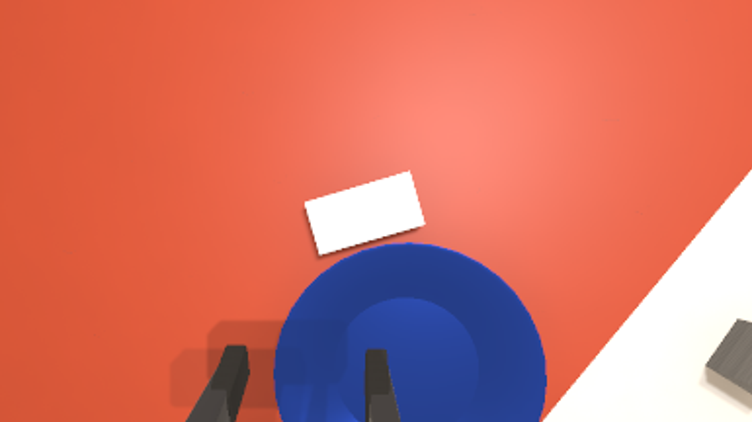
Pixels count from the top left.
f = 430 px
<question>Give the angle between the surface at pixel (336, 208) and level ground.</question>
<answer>roughly 0°</answer>
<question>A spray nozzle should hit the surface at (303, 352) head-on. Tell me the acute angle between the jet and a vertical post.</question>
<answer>roughly 27°</answer>
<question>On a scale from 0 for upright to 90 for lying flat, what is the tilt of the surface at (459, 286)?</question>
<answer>roughly 63°</answer>
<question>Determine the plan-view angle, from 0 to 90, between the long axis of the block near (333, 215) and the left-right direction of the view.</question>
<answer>roughly 16°</answer>
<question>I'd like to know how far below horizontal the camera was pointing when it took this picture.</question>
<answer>roughly 88°</answer>
